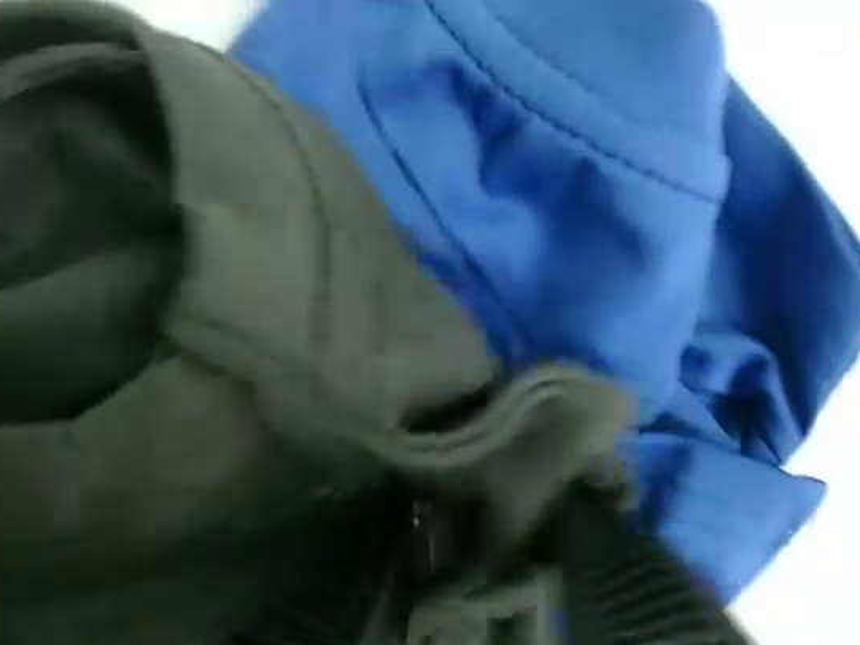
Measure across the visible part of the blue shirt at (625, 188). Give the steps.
Actual size: about 6.7 cm
Edge pixels: (480, 317), (738, 88)
Size in the image = sqrt((738 - 480)^2 + (317 - 88)^2) = 345 px
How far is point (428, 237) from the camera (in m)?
0.13
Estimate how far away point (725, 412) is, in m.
0.16
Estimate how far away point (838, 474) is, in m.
0.17
